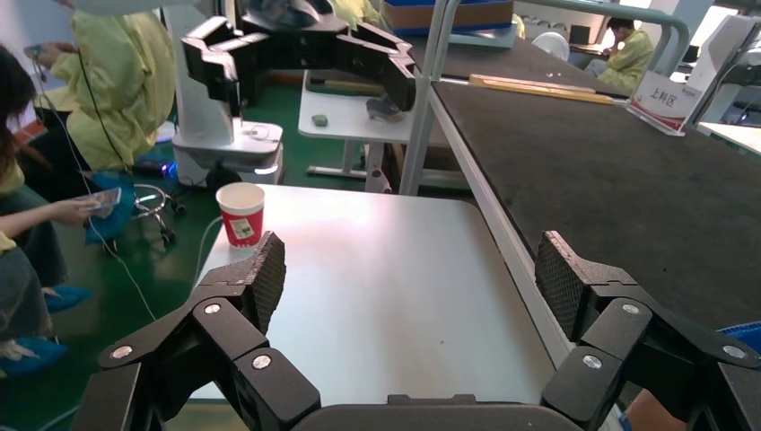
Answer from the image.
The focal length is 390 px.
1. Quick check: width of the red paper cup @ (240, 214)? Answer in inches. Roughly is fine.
I'd estimate 3 in.
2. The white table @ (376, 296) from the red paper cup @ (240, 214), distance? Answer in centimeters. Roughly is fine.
About 29 cm apart.
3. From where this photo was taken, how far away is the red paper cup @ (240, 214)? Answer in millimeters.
Depth: 702 mm.
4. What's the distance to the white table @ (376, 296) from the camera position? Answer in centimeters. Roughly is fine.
Maybe 68 cm.
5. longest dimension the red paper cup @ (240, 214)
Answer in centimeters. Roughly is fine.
It measures roughly 13 cm.
